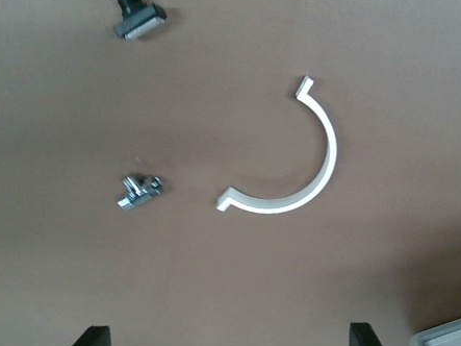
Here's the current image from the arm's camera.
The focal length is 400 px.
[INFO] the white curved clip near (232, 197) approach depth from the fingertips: 34.4 centimeters
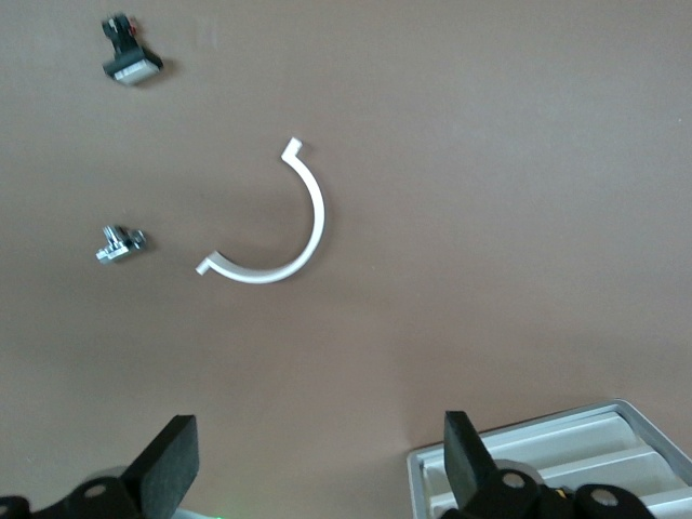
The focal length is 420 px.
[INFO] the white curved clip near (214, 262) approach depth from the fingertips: 33.2 centimeters
